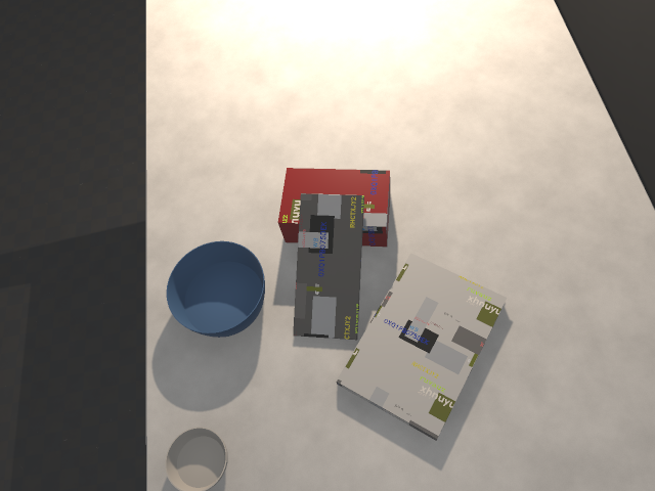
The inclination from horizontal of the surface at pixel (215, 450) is 1 deg.
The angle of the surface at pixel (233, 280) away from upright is 90 deg.
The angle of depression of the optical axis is 62 deg.
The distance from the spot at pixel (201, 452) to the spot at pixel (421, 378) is 25.7 cm.
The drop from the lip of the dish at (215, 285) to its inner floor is 3.9 cm.
